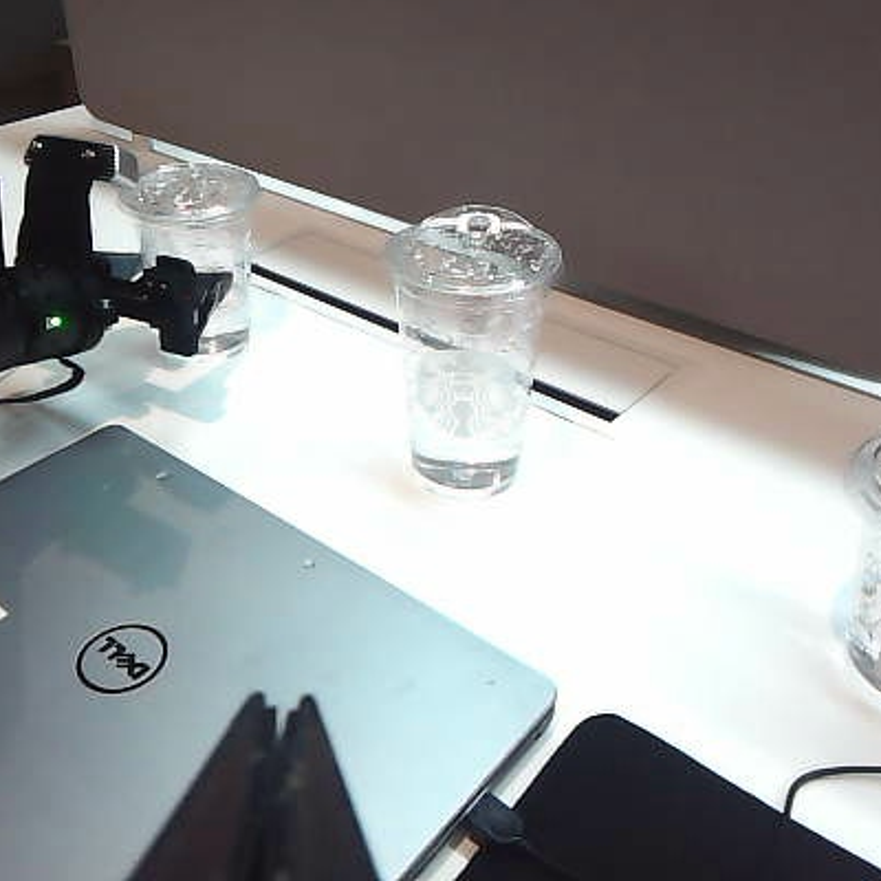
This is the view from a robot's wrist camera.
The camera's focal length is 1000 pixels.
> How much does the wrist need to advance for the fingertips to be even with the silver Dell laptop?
9.3 inches.
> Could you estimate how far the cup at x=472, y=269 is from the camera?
20.4 inches.
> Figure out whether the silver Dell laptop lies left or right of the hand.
Left.
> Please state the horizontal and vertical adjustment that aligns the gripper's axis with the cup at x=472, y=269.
1.9 inches to the right, 6.0 inches down.
